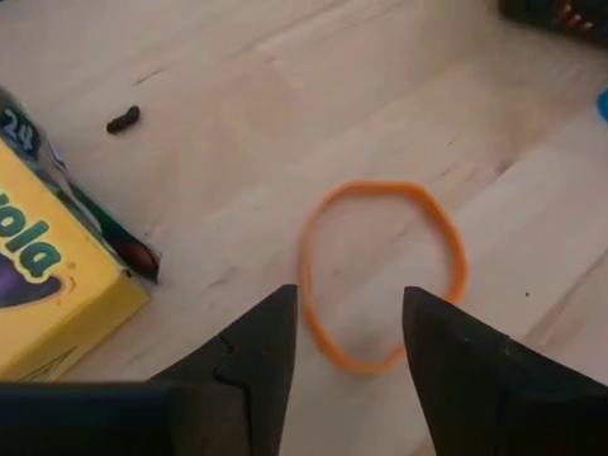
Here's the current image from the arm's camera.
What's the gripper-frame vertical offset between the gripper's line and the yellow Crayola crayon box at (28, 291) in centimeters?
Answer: up: 1.2 cm
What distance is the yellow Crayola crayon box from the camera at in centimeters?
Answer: 8.8 cm
